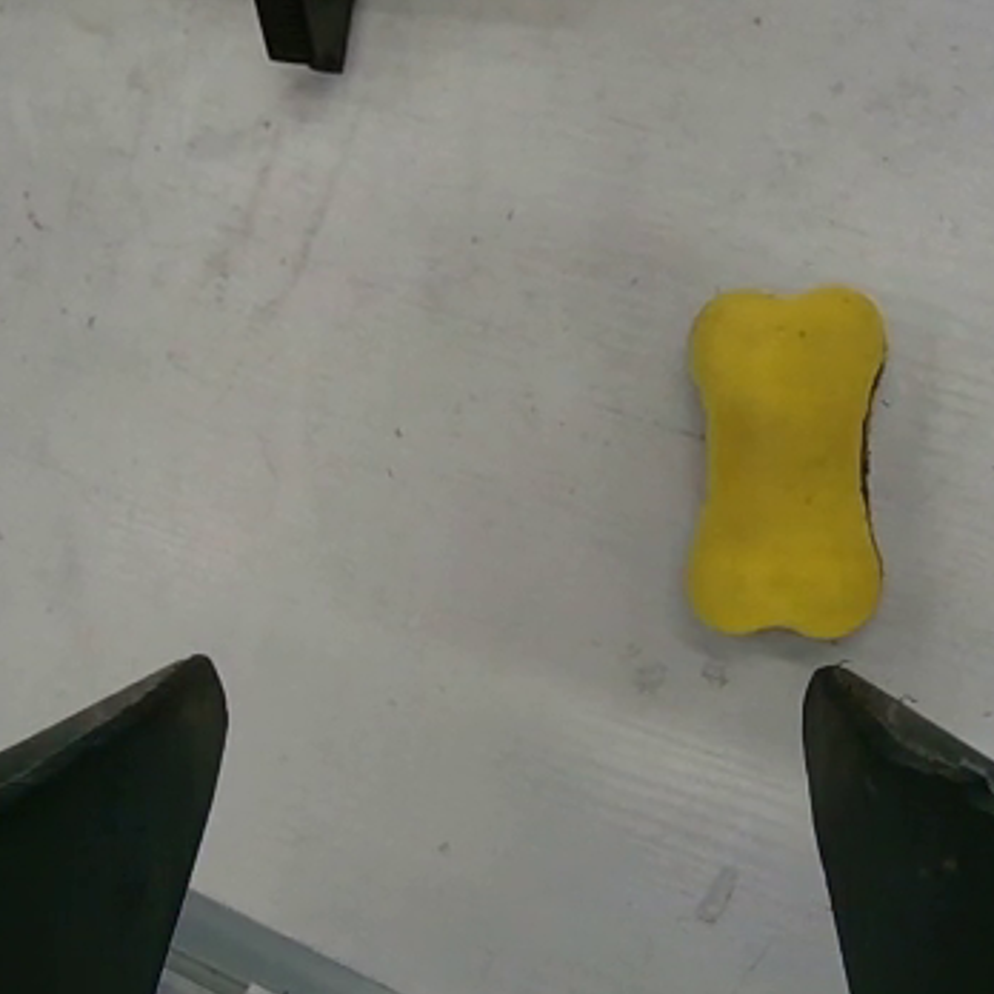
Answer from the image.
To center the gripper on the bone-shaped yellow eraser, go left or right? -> right
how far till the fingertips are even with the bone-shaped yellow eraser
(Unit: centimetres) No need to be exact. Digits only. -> 8
